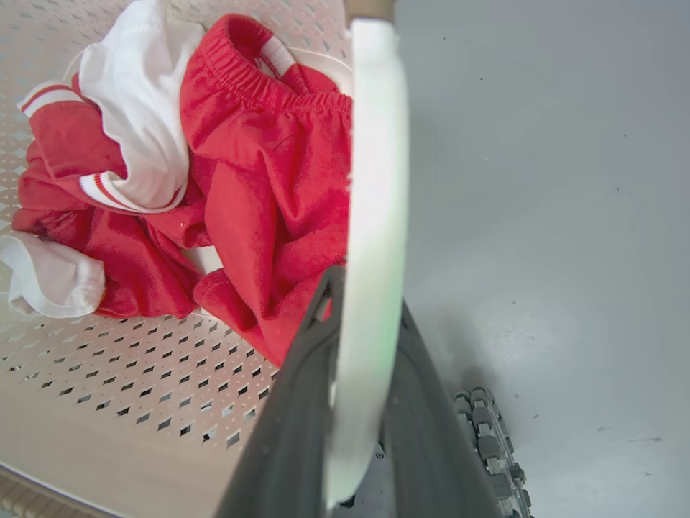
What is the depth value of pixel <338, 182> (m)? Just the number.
0.193
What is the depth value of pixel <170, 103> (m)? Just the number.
0.208
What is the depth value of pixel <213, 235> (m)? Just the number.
0.198
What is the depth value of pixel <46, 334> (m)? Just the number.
0.224
